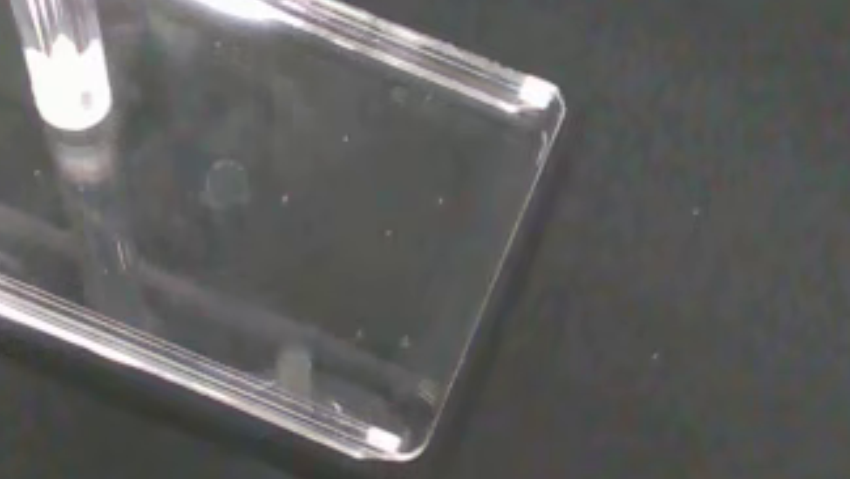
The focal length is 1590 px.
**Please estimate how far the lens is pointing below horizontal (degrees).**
64 deg

